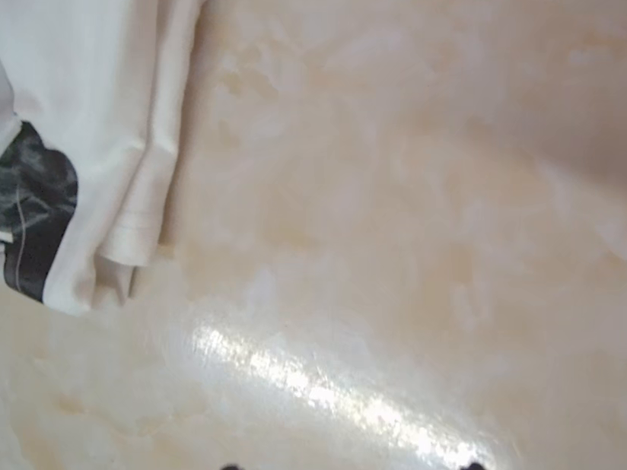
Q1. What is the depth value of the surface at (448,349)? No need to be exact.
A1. It's 18 cm away.

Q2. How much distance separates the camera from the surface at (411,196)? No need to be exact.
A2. Approximately 17 cm.

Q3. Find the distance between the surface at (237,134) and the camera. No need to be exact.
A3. 20 cm, roughly.

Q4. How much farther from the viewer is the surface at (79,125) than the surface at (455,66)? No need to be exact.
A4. It's 3 cm deeper.

